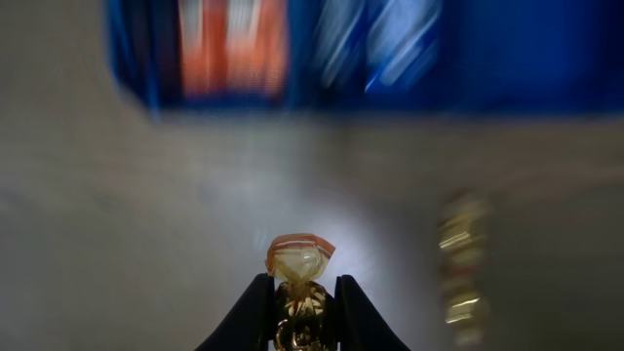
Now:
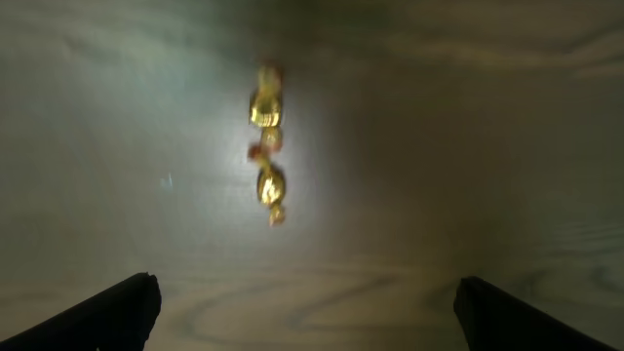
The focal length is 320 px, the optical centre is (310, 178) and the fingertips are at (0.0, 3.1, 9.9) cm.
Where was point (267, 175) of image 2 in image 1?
[456, 292]
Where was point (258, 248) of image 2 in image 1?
out of view
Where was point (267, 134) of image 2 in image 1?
[459, 255]
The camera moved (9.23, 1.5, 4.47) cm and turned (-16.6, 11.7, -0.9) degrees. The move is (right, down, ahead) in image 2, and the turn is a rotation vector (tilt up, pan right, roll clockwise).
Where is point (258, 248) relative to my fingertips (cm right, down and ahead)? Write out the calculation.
Same point in image 1: out of view, so can't triangulate
Depth by eye ~ 25.4 cm
Right of the camera = (x - centre x) * depth / focal length = (258 - 310) * 25.4 / 320 = -4.1 cm
Down from the camera = (y - centre y) * depth / focal length = (248 - 178) * 25.4 / 320 = 5.6 cm
Offset = (right, down, depth) - fingertips = (-4.1, 5.6, 25.4) - (0.0, 3.1, 9.9) = (-4.1, 2.5, 15.5) cm
Between the fingers? no
